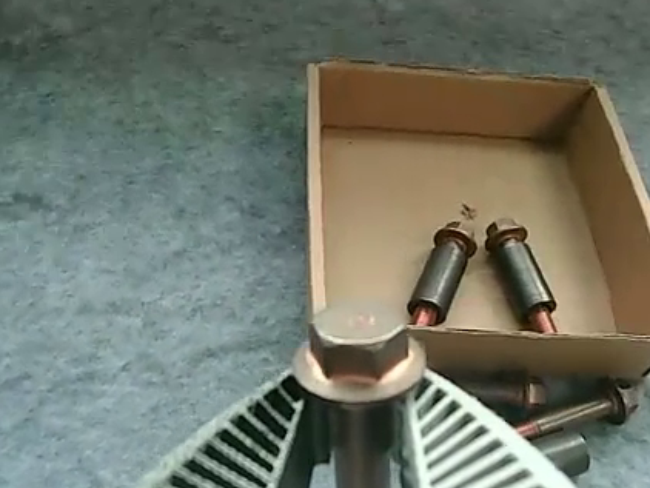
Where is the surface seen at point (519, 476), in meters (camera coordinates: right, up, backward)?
(0.025, -0.030, -0.089)

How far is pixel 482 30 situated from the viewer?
46.4 centimetres

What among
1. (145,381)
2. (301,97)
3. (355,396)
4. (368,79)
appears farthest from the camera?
(301,97)

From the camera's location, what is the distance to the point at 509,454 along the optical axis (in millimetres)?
93

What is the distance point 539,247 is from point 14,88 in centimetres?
28.4

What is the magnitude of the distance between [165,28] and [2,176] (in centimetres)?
14.2

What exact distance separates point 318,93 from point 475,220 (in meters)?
0.100

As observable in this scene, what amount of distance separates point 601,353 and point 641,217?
7.2 cm

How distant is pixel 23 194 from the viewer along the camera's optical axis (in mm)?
331

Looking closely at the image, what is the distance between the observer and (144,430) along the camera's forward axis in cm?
26.1

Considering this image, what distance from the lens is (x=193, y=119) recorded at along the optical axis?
1.237 feet

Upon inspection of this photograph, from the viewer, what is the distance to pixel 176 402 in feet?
0.886

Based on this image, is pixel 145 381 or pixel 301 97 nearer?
pixel 145 381

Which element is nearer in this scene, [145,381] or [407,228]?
[145,381]

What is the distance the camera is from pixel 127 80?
0.392 metres

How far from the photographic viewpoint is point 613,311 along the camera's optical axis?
12.46 inches

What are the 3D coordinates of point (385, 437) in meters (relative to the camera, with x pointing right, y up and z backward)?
(0.010, -0.031, -0.108)

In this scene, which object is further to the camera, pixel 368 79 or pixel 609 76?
pixel 609 76

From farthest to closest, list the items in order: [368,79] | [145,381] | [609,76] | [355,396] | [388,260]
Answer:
1. [609,76]
2. [368,79]
3. [388,260]
4. [145,381]
5. [355,396]

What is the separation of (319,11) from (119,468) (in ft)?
1.036

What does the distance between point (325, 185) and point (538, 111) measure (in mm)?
125

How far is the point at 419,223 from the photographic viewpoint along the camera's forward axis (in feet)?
1.122

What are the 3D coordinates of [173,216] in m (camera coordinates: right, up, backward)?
(-0.071, 0.013, -0.332)
